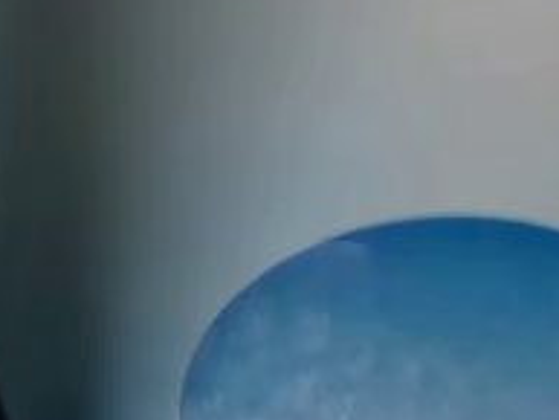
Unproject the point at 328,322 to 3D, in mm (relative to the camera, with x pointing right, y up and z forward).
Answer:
(4, -9, 75)

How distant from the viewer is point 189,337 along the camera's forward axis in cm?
7.9

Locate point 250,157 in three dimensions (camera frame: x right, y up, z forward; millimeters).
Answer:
(-2, 4, 70)

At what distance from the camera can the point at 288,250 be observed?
2.87 inches

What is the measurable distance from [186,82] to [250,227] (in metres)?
0.012

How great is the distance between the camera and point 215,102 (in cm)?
6.9

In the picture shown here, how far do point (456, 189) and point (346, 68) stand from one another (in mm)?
12

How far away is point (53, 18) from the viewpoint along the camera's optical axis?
0.224 feet

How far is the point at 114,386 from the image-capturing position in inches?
3.25

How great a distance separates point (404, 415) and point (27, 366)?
3.2 centimetres

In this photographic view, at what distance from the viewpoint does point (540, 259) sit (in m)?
0.069

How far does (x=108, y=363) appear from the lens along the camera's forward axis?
0.081 meters

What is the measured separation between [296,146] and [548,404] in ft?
0.098

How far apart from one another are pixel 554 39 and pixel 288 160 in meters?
0.021

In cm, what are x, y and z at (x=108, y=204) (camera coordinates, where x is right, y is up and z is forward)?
(-1.2, 0.0, 7.4)

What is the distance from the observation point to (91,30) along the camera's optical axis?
0.223ft

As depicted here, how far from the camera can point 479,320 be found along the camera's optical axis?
0.238 feet
